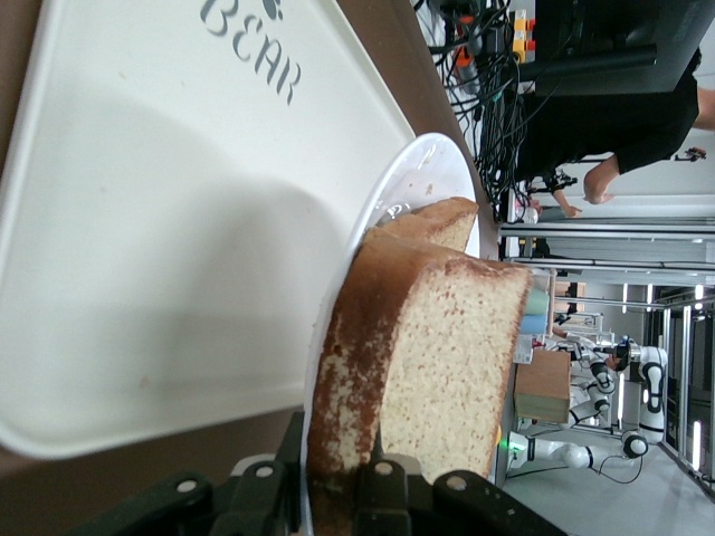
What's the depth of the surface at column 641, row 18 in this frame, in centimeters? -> 82 cm.
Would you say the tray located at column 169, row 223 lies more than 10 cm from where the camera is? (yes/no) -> Yes.
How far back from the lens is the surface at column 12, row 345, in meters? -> 0.13 m.
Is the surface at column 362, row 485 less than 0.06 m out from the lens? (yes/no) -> No.
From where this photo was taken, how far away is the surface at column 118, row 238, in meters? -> 0.16 m.
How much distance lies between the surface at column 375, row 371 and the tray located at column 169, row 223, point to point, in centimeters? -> 12 cm.
